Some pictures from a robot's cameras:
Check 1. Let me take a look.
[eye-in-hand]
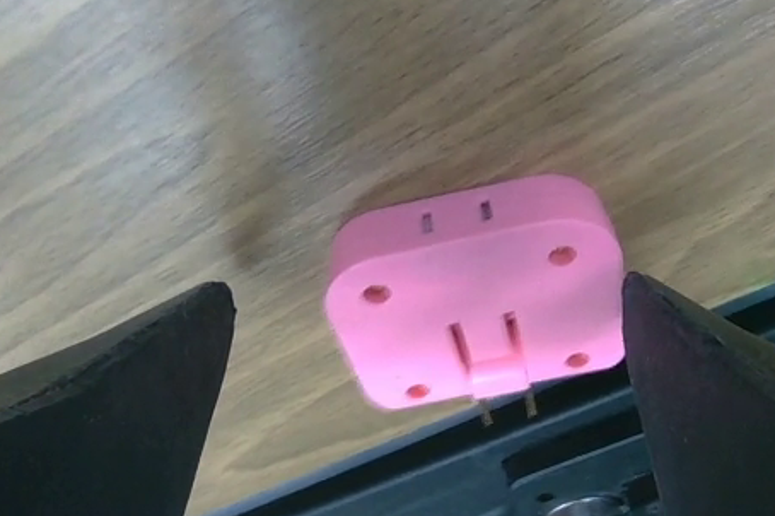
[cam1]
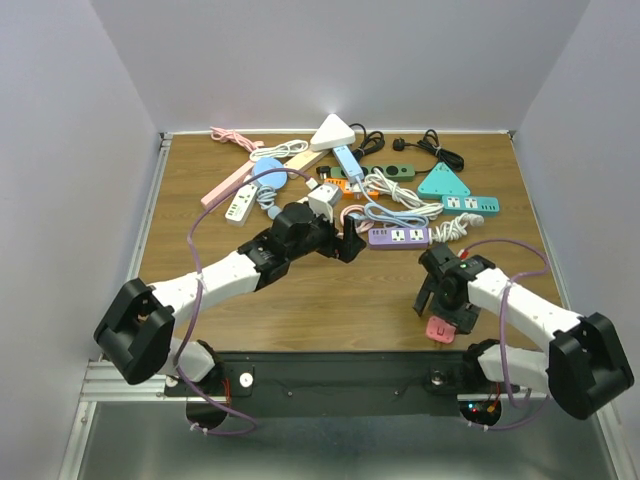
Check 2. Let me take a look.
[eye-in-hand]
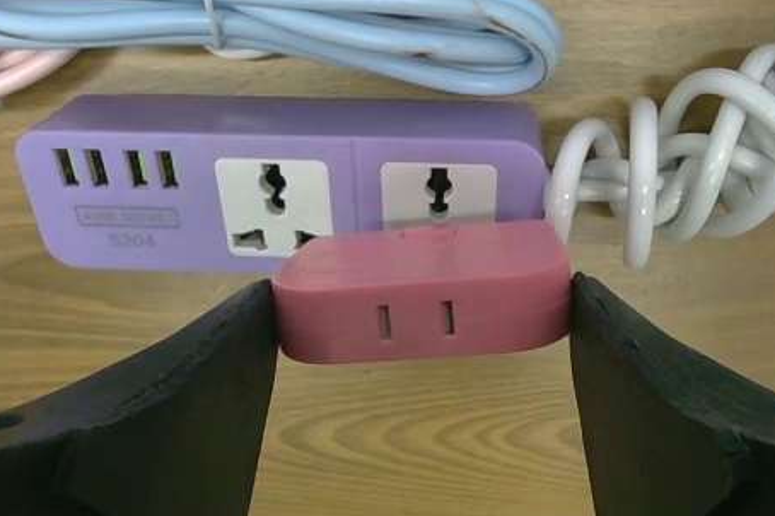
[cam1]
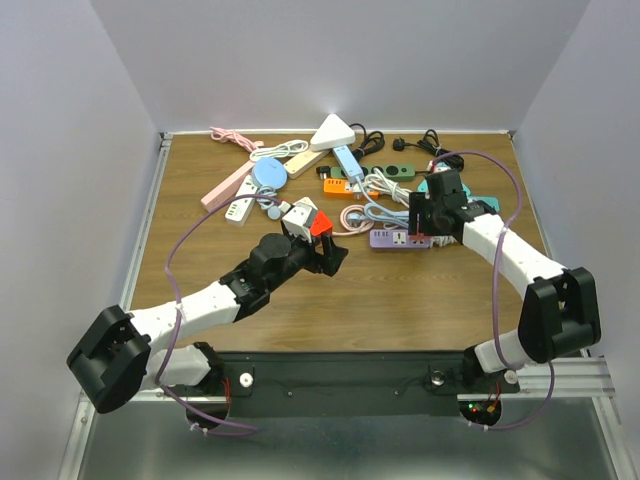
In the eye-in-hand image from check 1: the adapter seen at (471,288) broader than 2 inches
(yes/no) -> Yes.
